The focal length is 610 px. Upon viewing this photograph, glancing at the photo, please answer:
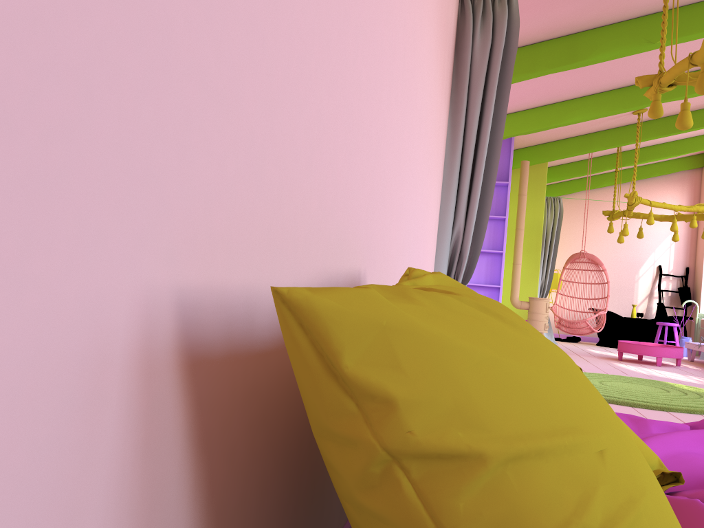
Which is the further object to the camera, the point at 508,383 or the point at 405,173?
the point at 405,173

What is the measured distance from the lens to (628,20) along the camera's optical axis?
17.5ft

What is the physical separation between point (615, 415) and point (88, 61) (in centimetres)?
84

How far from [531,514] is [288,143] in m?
0.64

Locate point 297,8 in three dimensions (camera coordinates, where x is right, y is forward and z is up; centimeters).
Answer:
(-9, 97, 42)

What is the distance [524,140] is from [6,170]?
9.17 metres

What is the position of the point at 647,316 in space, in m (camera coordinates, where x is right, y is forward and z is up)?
(6.23, 12.83, -0.96)

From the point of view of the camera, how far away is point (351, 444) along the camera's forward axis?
0.65 metres

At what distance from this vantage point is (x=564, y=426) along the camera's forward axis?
73 centimetres

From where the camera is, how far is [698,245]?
12.6m

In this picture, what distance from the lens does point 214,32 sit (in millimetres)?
704

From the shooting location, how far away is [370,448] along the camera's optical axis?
0.64 metres

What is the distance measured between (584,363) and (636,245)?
5878 mm

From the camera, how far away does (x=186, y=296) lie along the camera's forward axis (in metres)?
0.69

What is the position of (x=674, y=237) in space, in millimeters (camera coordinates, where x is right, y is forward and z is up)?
(4775, 9038, 497)

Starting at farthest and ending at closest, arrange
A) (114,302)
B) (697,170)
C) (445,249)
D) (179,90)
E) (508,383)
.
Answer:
(697,170), (445,249), (508,383), (179,90), (114,302)

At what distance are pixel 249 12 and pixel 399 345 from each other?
48 cm

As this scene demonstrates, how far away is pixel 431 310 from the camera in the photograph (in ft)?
2.43

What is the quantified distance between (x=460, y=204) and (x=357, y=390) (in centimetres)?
331

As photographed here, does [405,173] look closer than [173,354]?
No

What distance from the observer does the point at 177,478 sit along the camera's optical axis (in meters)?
0.70

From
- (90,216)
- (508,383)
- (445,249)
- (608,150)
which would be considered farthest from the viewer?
(608,150)

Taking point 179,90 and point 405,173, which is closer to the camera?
point 179,90
